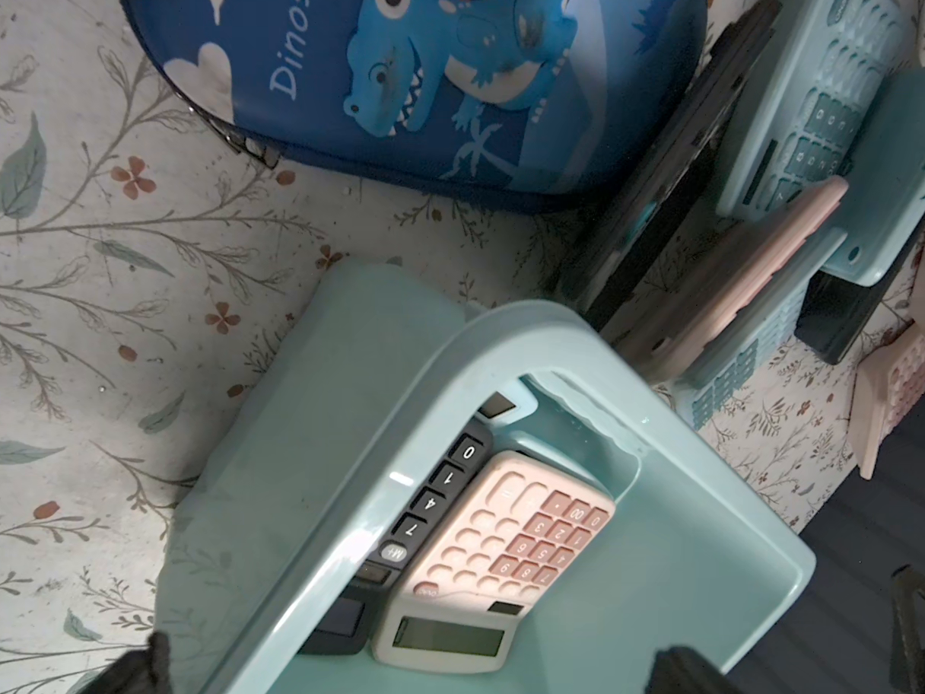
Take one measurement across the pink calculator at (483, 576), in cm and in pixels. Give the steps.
Actual size ≈ 14.7 cm
Edges: (415, 669), (561, 472)
Size in the image = √((561 - 415)² + (669 - 472)²) = 245 px
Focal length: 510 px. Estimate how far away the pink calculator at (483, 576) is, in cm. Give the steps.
Distance from the camera = focal length · actual size / size in the image = 510 · 14.7 / 245 = 30.6 cm
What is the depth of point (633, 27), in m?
0.204
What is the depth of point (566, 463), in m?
0.305
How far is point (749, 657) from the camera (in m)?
0.715
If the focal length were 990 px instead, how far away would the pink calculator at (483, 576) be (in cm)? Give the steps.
Distance from the camera = focal length · actual size / size in the image = 990 · 14.7 / 245 = 59.4 cm
